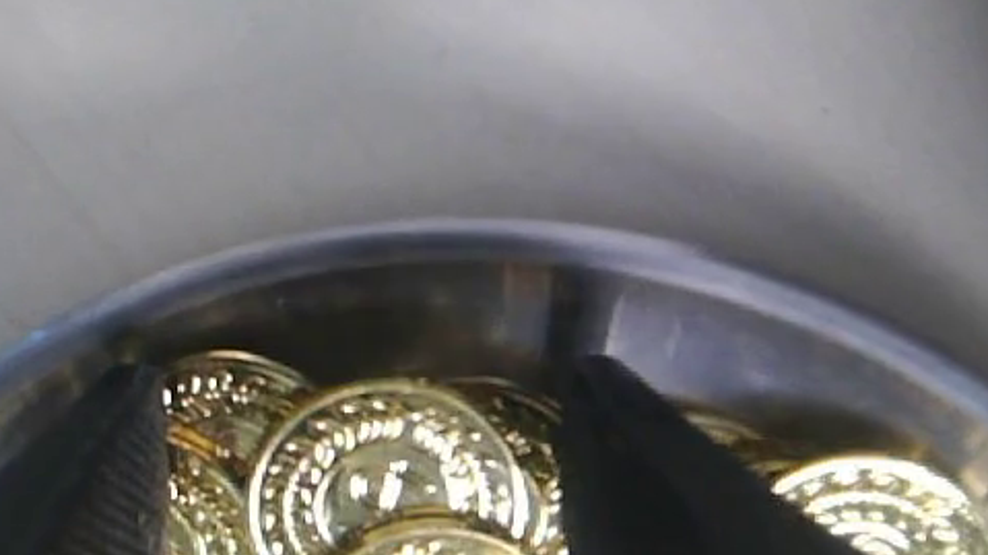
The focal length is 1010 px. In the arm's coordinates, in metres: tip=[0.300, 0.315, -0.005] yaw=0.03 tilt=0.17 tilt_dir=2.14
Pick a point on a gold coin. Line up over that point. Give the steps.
Gold coin: pixel (378, 471)
Going straight down, the gripper lands at: (367, 440)
Error right in the picture ≈ 0.002 m
Error up in the picture ≈ -0.003 m
Picture right, in the arm's axes = (cos(yaw), sin(yaw)) = (cos(0.03), sin(0.03)) = (1.000, 0.030)
Picture up, in the arm's axes = (-sin(yaw), cos(yaw)) = (-0.030, 1.000)
Move = error right * picture right + error up * picture up = 0.002 * (1.000, 0.030) + (-0.003) * (-0.030, 1.000) = (0.002, -0.003) m
Target = tip + move = (0.300, 0.315) + (0.002, -0.003) = (0.302, 0.312) m
Length of the move = sqrt(0.002^2 + (-0.003)^2) = 0.004 m
Already lined up (within 0.02 m)? 0.004 < 0.02, so yes
